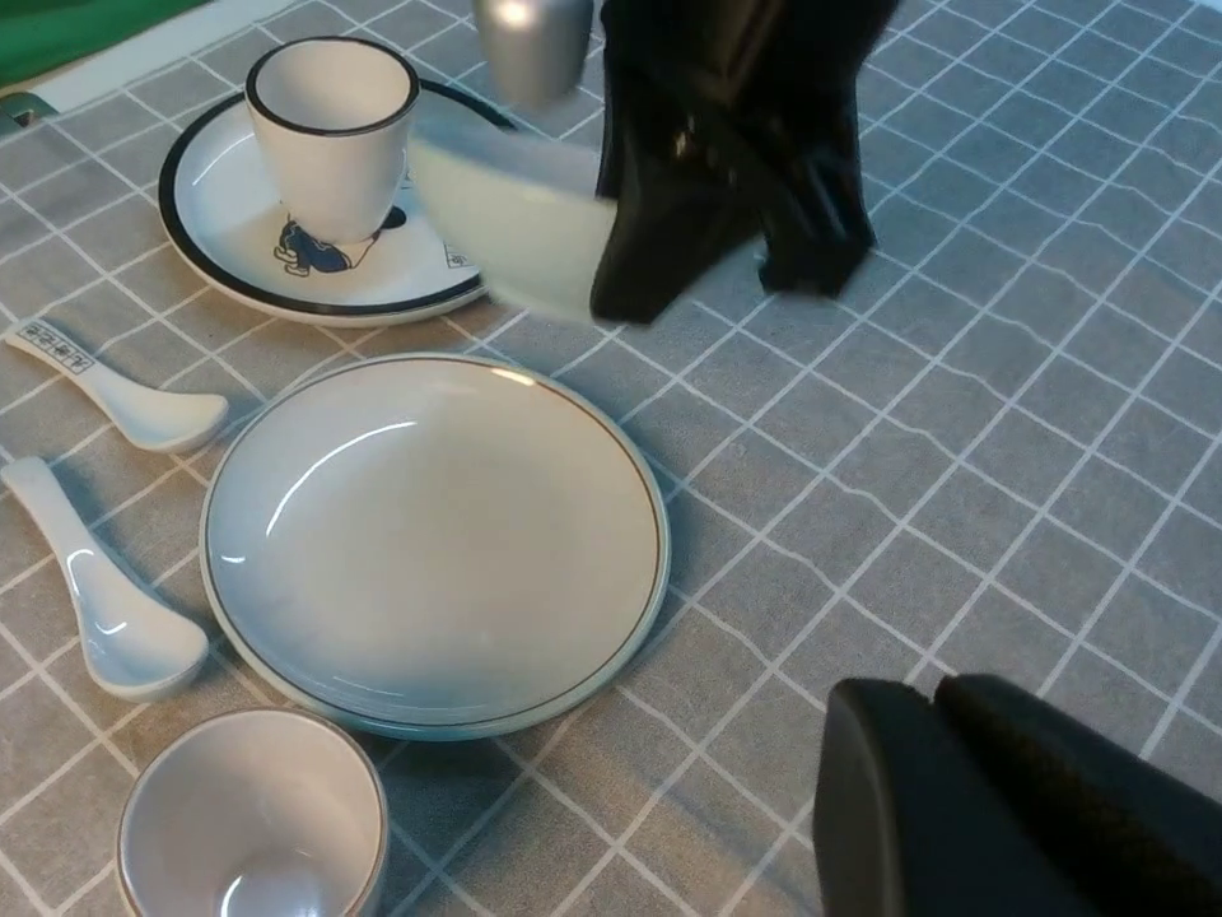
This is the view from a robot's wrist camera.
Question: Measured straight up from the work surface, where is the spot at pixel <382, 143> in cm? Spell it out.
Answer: Seven centimetres

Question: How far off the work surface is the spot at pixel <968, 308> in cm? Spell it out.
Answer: Zero centimetres

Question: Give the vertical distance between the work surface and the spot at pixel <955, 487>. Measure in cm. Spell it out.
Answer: Zero centimetres

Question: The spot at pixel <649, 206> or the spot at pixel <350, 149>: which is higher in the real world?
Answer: The spot at pixel <649, 206>

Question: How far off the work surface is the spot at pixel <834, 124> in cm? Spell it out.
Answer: Twenty-two centimetres

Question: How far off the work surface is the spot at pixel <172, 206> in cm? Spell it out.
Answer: Two centimetres

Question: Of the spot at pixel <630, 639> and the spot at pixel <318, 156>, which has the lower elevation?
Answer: The spot at pixel <630, 639>

